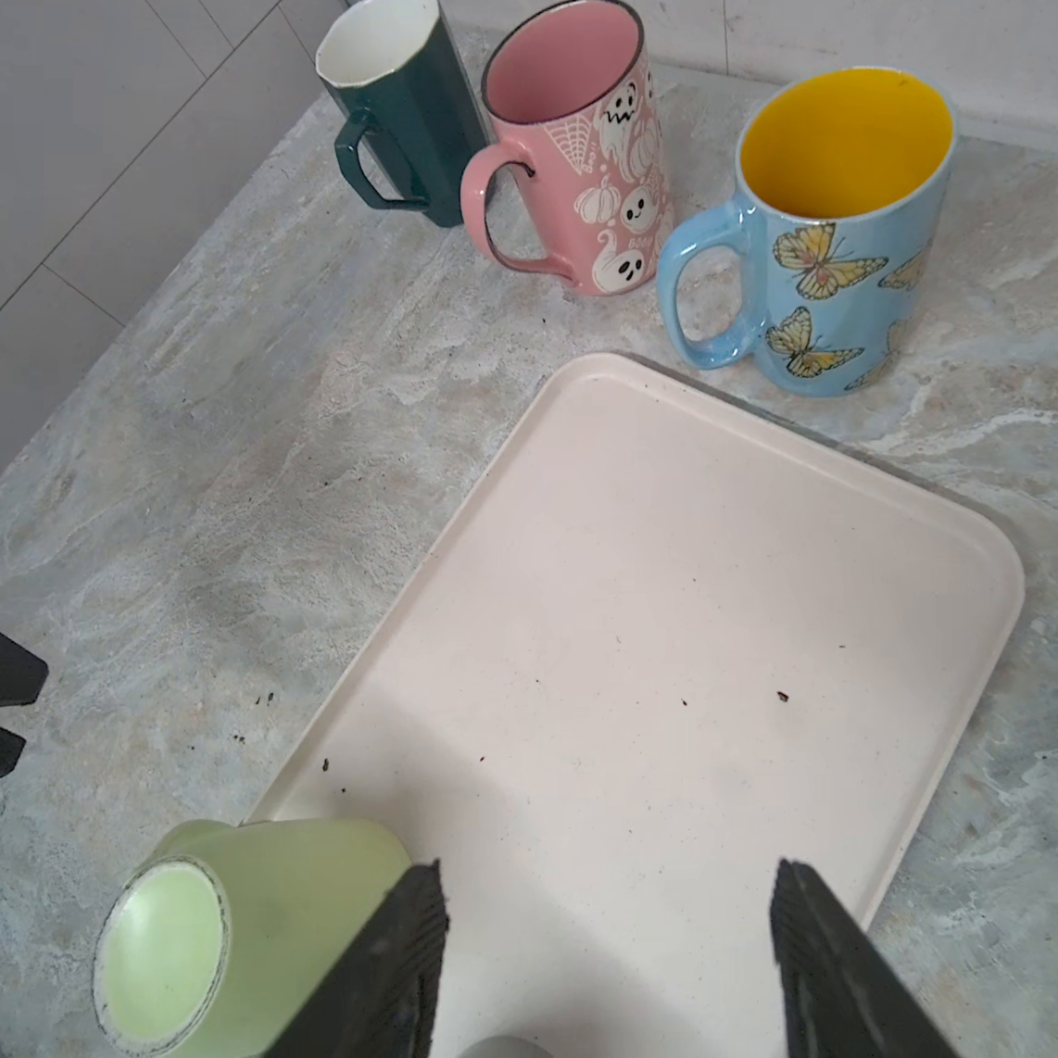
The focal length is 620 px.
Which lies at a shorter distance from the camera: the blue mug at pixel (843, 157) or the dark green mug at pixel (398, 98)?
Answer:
Between the blue mug at pixel (843, 157) and the dark green mug at pixel (398, 98), the one more in the foreground is the blue mug.
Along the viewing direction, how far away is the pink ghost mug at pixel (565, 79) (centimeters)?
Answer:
Looking through the camera, the pink ghost mug at pixel (565, 79) is about 35.6 cm away.
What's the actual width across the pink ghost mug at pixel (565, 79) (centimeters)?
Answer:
Width-wise, the pink ghost mug at pixel (565, 79) comes in at 10.3 cm.
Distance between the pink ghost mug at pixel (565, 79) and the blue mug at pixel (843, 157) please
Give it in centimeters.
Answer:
The pink ghost mug at pixel (565, 79) and the blue mug at pixel (843, 157) sit about 17.0 cm from each other.
